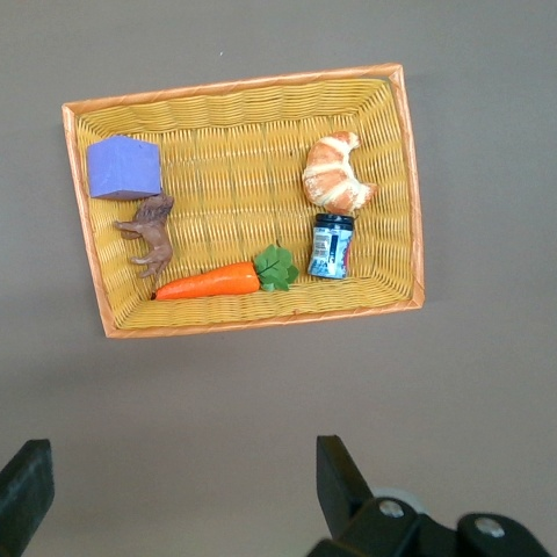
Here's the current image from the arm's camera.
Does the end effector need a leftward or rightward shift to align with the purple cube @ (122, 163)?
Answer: Left
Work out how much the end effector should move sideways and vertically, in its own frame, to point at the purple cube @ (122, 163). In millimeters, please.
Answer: Left by 90mm, then up by 150mm
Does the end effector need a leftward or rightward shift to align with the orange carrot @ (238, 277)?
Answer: Right
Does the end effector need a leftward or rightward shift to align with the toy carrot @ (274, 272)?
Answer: Right
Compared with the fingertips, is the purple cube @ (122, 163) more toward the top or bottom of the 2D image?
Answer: Top
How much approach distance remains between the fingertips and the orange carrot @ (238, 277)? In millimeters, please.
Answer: 409mm
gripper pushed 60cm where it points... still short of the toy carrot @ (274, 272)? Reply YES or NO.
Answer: NO
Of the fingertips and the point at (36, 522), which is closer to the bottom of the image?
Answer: The point at (36, 522)
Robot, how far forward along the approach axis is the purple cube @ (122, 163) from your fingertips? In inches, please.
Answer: 14.0in
